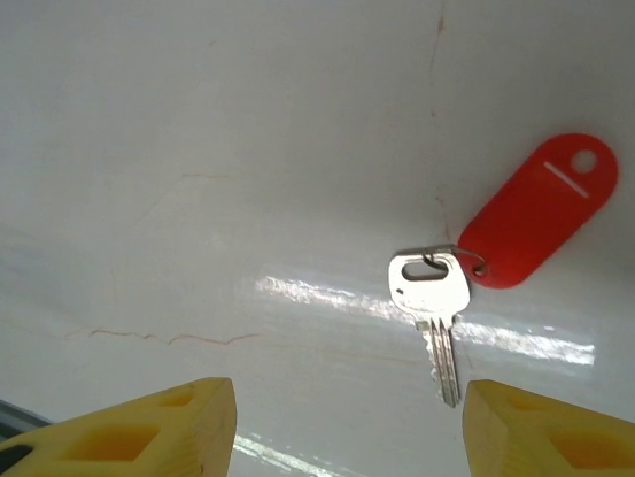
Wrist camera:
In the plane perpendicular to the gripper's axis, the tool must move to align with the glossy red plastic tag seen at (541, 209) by 5.0 cm to the right and 2.6 cm up.
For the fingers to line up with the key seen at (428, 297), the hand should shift 2.4 cm to the right.
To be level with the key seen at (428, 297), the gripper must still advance 4.8 cm.
